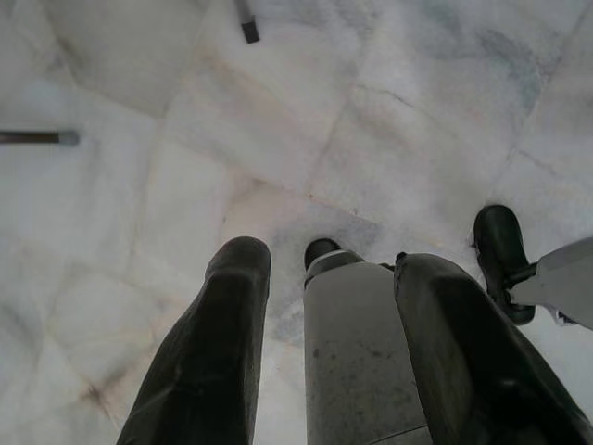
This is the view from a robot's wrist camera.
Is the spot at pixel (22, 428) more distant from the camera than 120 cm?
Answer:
No
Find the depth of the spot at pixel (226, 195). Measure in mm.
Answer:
About 641 mm from the camera.
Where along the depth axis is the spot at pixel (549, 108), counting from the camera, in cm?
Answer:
The camera is 60.7 cm from the spot at pixel (549, 108).
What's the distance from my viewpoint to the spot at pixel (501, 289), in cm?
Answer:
57.1 cm.
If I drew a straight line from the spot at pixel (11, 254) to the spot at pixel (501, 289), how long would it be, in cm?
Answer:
The distance is about 83.5 cm.
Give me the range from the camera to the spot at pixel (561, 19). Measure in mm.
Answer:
About 595 mm from the camera.
